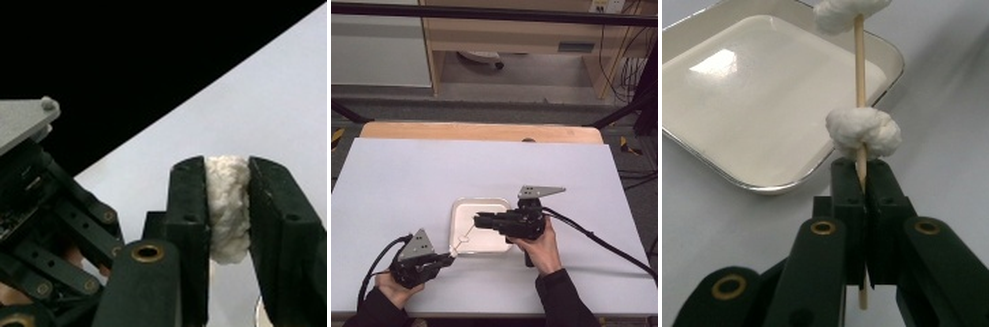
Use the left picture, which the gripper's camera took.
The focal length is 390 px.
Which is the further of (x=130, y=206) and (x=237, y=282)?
(x=130, y=206)

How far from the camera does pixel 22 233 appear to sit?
8.09 inches

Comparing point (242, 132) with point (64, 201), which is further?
point (242, 132)

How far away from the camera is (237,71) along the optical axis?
493mm

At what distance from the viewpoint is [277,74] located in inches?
16.90

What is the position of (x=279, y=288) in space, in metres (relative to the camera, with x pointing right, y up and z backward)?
(0.023, -0.025, -0.078)

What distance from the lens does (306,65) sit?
1.335 ft

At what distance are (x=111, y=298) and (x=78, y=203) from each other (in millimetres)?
163

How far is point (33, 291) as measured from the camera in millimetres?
191

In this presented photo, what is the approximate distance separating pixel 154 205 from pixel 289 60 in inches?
8.96

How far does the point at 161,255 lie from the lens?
0.228ft

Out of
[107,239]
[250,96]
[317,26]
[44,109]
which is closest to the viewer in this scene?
[44,109]

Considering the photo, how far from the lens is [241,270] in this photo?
0.26 metres

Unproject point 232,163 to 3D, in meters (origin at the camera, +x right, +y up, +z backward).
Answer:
(0.019, 0.000, -0.105)

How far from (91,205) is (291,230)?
0.516ft

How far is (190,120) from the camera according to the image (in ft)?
1.53

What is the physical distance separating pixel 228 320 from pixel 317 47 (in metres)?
0.32

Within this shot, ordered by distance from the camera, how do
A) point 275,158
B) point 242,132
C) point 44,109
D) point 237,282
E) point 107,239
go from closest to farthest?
point 44,109 → point 107,239 → point 237,282 → point 275,158 → point 242,132

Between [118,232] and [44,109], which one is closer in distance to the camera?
[44,109]

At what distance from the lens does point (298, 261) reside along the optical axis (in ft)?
0.25

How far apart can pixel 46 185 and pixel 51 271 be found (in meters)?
0.05

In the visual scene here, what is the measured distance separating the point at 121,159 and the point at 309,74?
239mm

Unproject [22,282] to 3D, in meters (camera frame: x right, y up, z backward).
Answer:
(-0.067, -0.057, -0.192)
